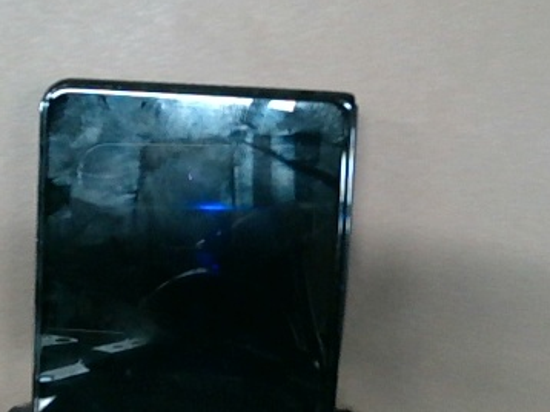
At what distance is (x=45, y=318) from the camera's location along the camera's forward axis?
136mm

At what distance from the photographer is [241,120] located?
0.137 m

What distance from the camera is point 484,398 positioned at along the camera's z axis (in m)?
0.152

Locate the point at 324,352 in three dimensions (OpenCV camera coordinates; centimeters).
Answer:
(1.1, 3.4, 14.0)

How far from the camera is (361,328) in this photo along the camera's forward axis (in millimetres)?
148

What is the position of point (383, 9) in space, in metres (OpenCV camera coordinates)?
(0.025, -0.046, 0.144)

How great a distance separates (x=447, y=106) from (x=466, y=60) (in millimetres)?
12

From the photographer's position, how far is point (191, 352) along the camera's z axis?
0.139 meters

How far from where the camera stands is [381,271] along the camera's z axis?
148mm

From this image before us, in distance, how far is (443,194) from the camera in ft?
0.484

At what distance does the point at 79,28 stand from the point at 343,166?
7.0 centimetres

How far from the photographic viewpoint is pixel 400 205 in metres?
0.147

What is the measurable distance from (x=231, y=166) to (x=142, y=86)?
2.8 cm

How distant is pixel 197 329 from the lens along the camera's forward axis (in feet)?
0.454

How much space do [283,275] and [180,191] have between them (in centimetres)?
3.1

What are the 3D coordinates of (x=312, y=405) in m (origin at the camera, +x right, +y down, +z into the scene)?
(0.009, 0.047, 0.140)

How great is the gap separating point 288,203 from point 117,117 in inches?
1.73

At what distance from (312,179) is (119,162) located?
45mm
